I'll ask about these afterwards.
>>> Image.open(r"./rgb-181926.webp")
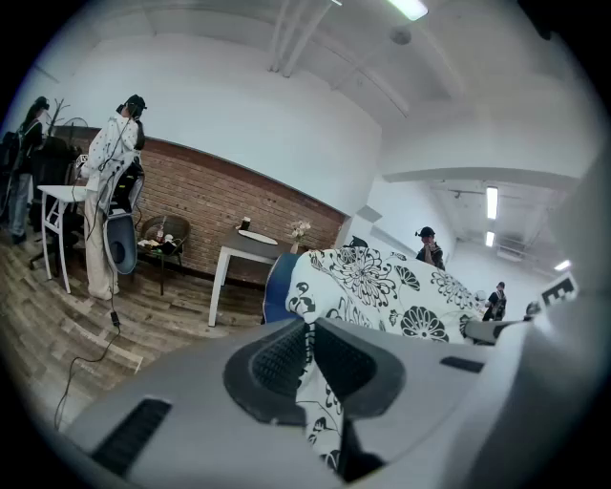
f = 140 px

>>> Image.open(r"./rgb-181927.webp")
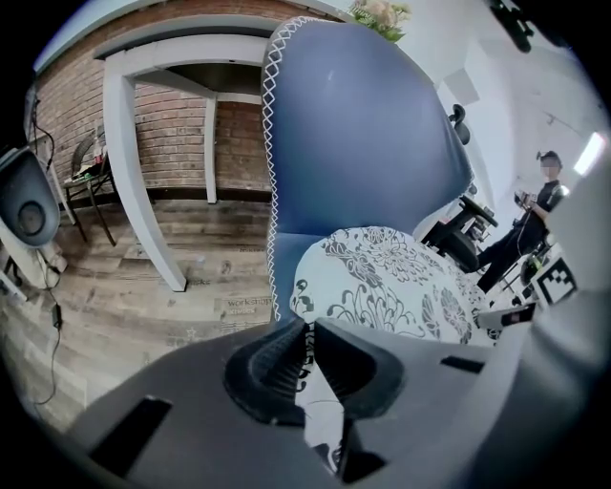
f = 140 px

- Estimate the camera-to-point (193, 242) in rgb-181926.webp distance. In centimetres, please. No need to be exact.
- 143 centimeters
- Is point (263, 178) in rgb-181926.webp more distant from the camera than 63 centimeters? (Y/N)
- Y
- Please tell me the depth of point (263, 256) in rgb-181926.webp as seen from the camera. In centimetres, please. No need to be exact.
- 101 centimeters
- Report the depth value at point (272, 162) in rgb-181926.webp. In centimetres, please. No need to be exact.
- 147 centimeters
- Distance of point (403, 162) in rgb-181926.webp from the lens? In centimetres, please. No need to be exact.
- 150 centimeters
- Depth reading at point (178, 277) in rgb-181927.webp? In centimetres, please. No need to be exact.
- 31 centimeters
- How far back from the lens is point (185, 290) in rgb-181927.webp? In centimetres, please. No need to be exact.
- 33 centimeters
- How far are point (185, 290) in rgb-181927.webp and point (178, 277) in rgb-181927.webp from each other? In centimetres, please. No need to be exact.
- 5 centimeters
